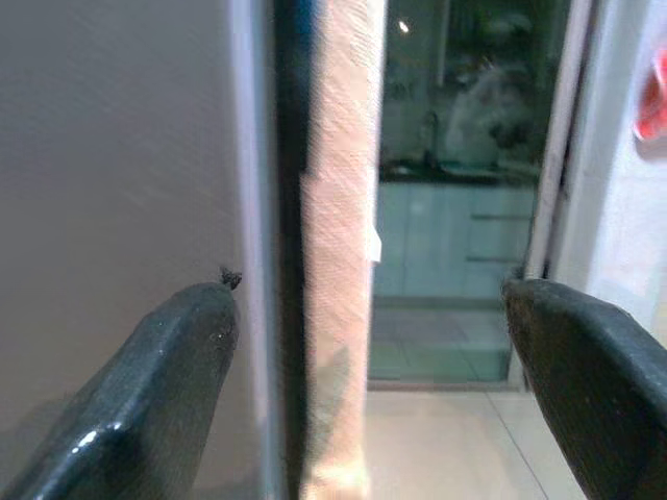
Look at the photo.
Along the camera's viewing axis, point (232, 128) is 128 millimeters out.
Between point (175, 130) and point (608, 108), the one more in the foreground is point (175, 130).
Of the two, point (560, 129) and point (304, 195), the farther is point (560, 129).
